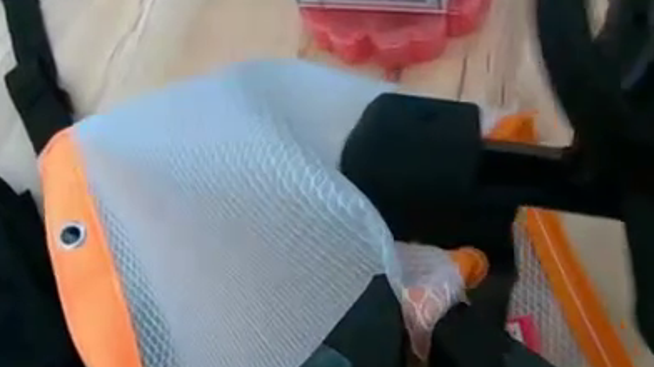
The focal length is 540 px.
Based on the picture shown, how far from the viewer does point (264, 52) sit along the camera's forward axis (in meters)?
0.350

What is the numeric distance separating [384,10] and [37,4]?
0.271 m

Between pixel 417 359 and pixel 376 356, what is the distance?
2.1 centimetres

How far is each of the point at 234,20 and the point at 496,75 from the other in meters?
0.176

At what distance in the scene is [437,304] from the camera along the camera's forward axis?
0.087m

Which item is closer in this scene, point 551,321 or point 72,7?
point 551,321

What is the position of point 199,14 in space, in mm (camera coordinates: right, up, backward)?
(-86, 115, -377)

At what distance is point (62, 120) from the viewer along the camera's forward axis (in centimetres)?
34.2

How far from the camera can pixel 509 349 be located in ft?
0.231

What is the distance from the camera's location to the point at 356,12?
1.028ft

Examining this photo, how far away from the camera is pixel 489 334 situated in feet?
0.247

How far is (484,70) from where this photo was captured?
31.0 centimetres

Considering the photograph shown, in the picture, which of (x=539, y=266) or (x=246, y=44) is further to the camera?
(x=246, y=44)

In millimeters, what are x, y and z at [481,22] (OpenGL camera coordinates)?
(93, 96, -323)

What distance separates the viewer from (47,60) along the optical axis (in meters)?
0.380

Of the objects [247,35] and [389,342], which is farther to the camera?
[247,35]

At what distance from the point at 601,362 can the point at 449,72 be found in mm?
175
